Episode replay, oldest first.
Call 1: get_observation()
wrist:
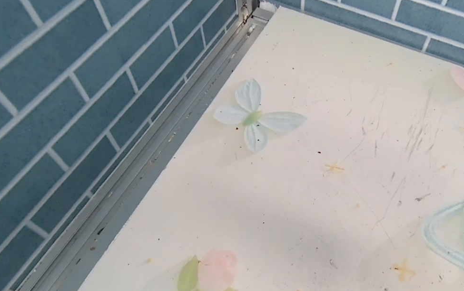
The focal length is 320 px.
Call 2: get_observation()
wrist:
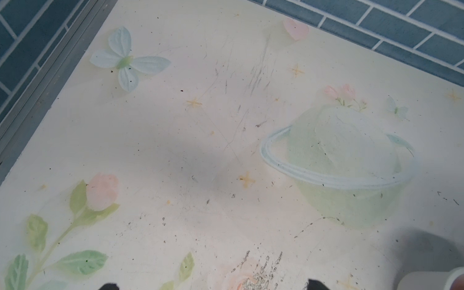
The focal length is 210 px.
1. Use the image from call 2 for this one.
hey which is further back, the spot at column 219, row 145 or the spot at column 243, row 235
Of the spot at column 219, row 145 and the spot at column 243, row 235, the one sitting further away is the spot at column 219, row 145.
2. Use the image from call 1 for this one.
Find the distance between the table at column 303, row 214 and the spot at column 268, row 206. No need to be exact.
The table at column 303, row 214 and the spot at column 268, row 206 are 0.04 meters apart.
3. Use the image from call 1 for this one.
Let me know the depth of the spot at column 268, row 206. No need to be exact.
Along the camera's viewing axis, the spot at column 268, row 206 is 0.36 meters out.
